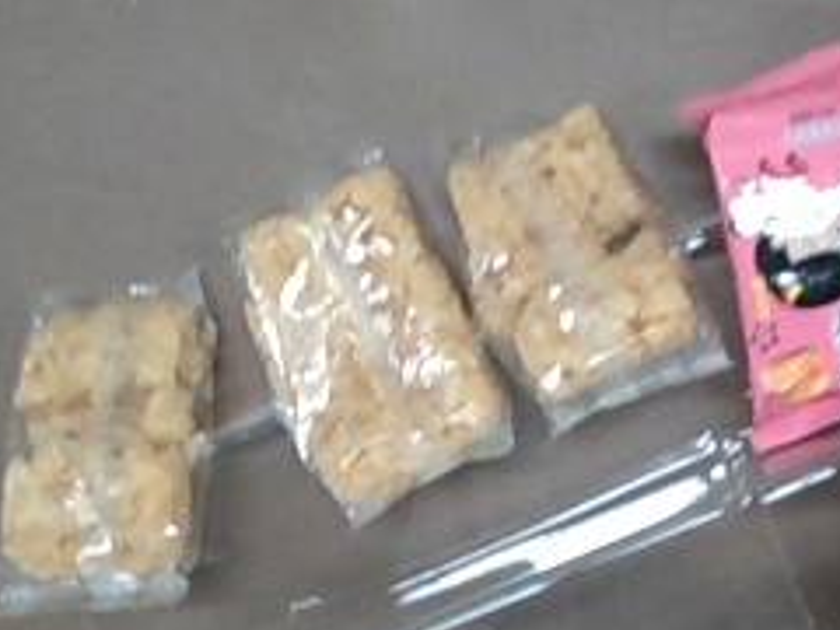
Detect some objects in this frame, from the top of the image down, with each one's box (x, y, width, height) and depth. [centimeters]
packaged sandwich: [448, 105, 280, 325], 45.2 cm
packaged sandwich: [238, 164, 276, 361], 45.7 cm

